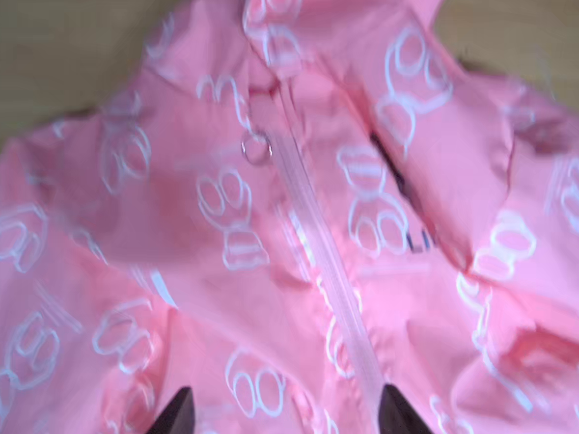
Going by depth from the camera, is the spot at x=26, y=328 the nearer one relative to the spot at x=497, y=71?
yes
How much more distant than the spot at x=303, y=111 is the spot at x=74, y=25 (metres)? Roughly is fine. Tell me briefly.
It's 0.04 metres deeper.
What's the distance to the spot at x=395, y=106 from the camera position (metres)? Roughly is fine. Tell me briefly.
Somewhere near 0.19 metres.
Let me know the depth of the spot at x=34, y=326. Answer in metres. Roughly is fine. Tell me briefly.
0.21 metres, roughly.
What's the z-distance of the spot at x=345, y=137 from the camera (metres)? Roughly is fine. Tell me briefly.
Its depth is about 0.20 metres.
